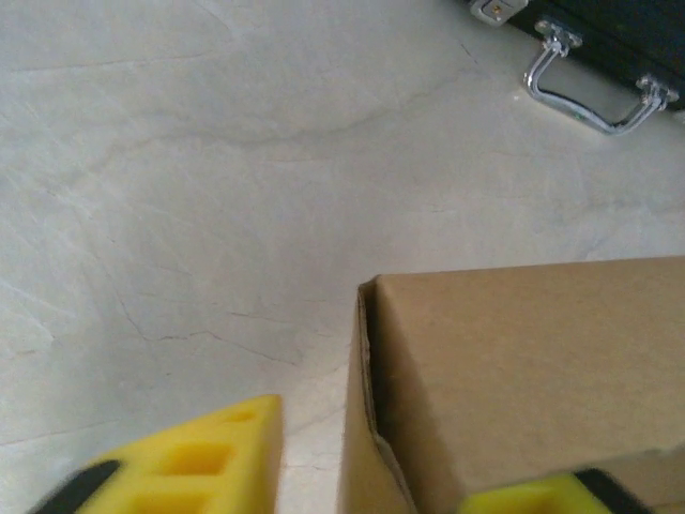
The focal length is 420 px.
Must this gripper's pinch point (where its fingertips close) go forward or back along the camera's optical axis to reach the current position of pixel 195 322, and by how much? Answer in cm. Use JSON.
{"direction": "forward", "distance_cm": 16.1}

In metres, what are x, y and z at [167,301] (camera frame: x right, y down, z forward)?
(-0.100, 0.026, 0.249)

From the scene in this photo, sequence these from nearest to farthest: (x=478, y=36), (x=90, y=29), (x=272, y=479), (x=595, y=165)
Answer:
(x=272, y=479) → (x=90, y=29) → (x=478, y=36) → (x=595, y=165)

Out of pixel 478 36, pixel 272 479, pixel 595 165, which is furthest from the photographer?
pixel 595 165

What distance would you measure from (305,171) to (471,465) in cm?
22.7

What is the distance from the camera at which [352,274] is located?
0.279 m

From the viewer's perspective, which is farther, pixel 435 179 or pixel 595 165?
pixel 595 165

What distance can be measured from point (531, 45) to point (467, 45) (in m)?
0.054

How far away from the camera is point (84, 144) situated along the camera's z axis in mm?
232

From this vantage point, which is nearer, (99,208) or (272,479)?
(272,479)

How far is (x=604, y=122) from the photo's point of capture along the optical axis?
31.7 centimetres

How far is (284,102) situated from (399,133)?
0.260 feet

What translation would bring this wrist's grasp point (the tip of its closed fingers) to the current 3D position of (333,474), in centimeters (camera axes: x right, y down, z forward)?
(-0.3, 11.1, 19.0)

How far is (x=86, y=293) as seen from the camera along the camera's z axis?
237 mm

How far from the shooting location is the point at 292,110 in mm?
263

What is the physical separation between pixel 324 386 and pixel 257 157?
0.502 feet

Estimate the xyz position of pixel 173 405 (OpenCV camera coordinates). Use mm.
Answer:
(-98, 89, 253)

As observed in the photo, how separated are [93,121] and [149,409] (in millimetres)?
169

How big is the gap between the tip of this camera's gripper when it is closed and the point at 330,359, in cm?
18.8

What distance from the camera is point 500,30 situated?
0.300m

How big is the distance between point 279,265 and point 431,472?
0.690 ft

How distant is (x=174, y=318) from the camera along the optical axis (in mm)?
250

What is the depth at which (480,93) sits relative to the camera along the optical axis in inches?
11.73

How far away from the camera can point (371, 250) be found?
0.282 metres

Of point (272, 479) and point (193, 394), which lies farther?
point (193, 394)

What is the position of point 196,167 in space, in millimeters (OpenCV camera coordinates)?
(-83, -54, 249)

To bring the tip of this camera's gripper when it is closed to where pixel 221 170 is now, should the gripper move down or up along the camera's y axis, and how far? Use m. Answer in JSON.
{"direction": "up", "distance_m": 0.088}
